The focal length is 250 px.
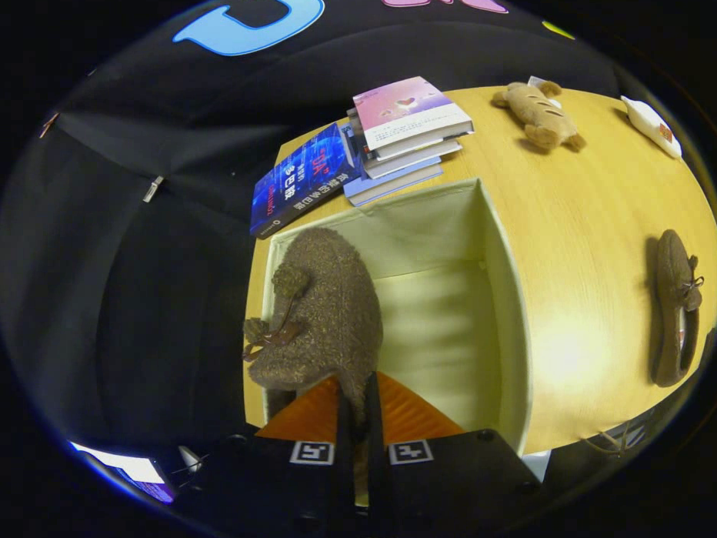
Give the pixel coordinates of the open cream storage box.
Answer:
[505, 297]

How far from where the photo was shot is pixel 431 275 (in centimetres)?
33.1

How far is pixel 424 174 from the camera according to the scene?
37.4 cm

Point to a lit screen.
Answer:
(128, 469)

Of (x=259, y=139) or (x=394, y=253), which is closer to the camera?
(x=394, y=253)

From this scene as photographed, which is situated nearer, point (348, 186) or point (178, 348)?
point (348, 186)

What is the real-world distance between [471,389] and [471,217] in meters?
0.232

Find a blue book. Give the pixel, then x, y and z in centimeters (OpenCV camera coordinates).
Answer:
[301,178], at (-10.6, -19.6, 43.8)

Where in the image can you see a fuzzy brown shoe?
(325, 312)

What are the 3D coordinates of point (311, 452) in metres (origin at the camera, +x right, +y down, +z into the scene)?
(-0.015, 0.067, 0.059)

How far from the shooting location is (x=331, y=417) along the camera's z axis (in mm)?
88

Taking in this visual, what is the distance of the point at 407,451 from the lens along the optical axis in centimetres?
5.9

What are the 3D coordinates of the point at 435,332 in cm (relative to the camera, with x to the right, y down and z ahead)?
(9.8, 9.4, 30.4)

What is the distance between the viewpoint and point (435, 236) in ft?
0.809

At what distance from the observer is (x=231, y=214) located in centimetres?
84.9

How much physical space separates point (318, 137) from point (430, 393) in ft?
1.845

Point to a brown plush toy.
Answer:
(541, 113)

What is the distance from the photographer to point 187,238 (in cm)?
70.8

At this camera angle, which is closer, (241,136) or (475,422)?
(475,422)

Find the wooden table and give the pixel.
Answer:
(586,220)

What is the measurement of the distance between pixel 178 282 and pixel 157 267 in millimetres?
96

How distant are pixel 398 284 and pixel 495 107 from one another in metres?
0.491

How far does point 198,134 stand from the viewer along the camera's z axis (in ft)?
1.928
